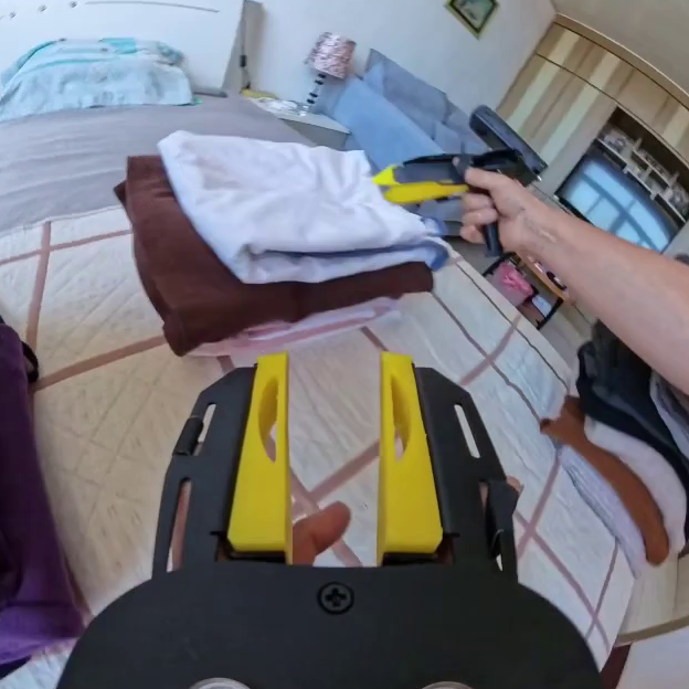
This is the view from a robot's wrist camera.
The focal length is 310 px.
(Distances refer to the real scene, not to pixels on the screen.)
### Distance, the spot at pixel <454, 108> to the spot at pixel <544, 373>?
approx. 307.3 cm

### Say how much deeper the spot at pixel <544, 373> sits than the spot at pixel <138, 504>.
approx. 45.5 cm

### If I'm looking through this camera, how far away is the spot at pixel <550, 589>?
approx. 28.5 cm

### Next, the distance between the spot at pixel <574, 530> and the spot at pixel <559, 559>.
approx. 7.7 cm

### From where this photo was taken, how far away is the spot at pixel <454, 108>?
approx. 244.6 cm

### Which object, the spot at pixel <60, 457> or the spot at pixel <574, 530>, has more distance to the camera?
the spot at pixel <574, 530>

### Depth estimate for the spot at pixel <559, 559>, please.
approx. 32.3 cm

